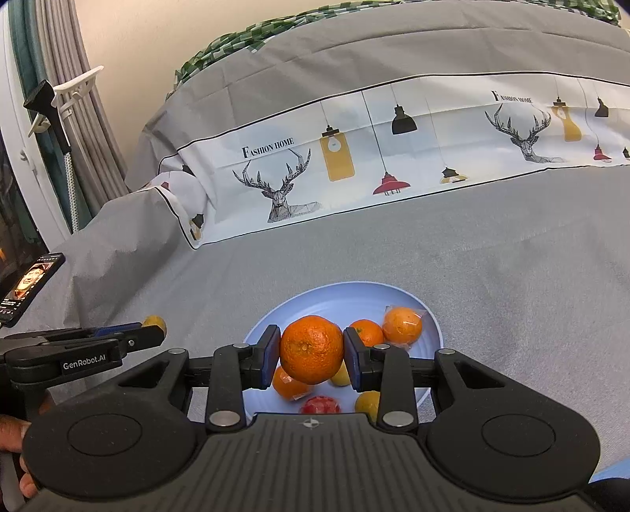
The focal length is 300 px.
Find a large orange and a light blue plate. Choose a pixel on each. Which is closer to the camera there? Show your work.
Large orange: at (401, 324), depth: about 25.5 cm
Light blue plate: at (342, 303), depth: about 33.8 cm
Compare the depths: 25.5 < 33.8
Closer to the camera: large orange
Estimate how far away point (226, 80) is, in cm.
63.6
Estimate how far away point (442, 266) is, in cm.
34.7
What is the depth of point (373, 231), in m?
0.477
